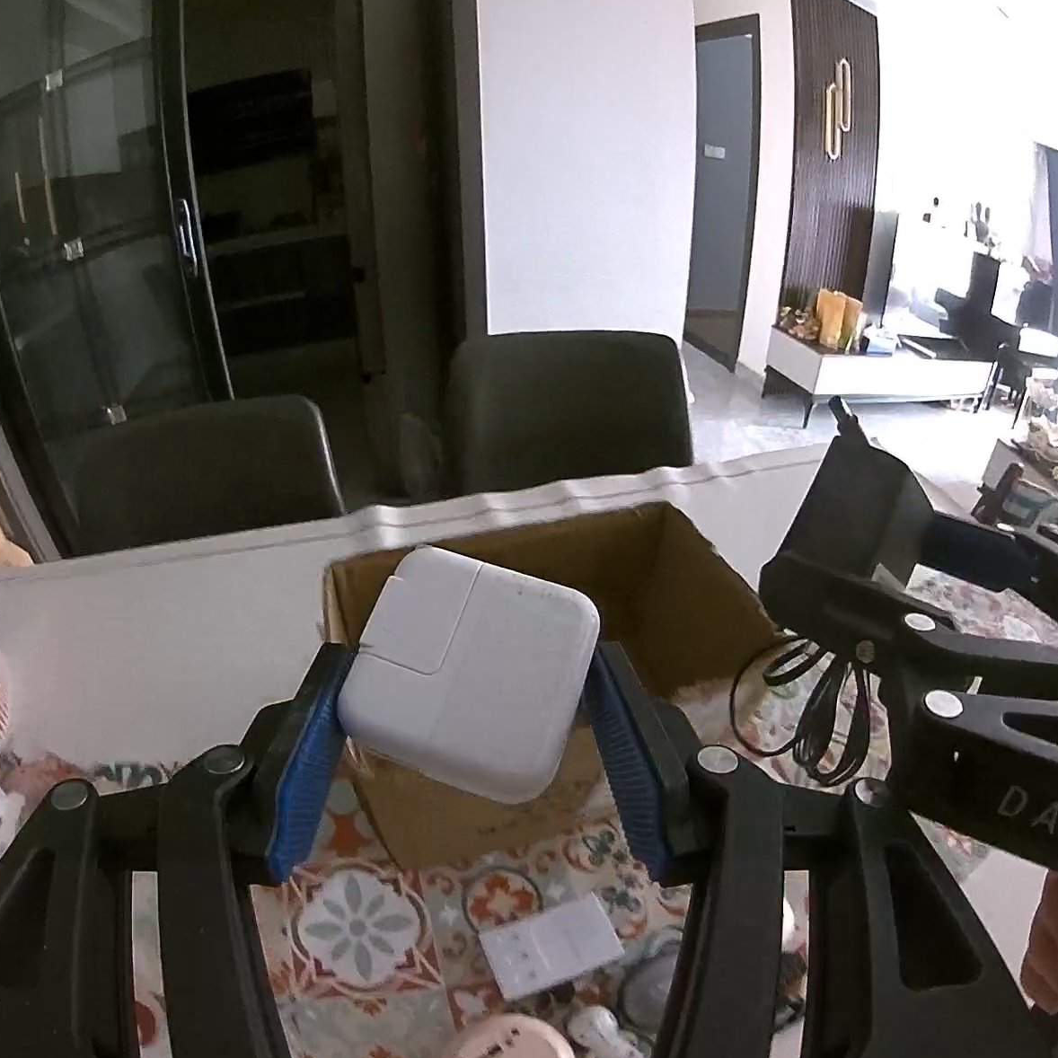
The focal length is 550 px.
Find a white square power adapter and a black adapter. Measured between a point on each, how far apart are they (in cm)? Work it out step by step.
White square power adapter: at (470, 683), depth ≈ 9.8 cm
Black adapter: at (861, 524), depth ≈ 11.2 cm
Gap across the image ≈ 10.1 cm
Depth gap = 11.2 − 9.8 = 1.4 cm
Straight-line distance = √(gap across the image² + depth gap²) = √(10.1² + 1.4²) = 10.2 cm
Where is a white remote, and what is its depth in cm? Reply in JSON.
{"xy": [552, 947], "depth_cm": 24.7}
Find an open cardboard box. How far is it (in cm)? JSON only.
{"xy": [665, 587], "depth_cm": 38.2}
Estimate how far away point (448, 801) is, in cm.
24.1
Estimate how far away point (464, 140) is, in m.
1.079
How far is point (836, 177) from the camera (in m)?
1.924
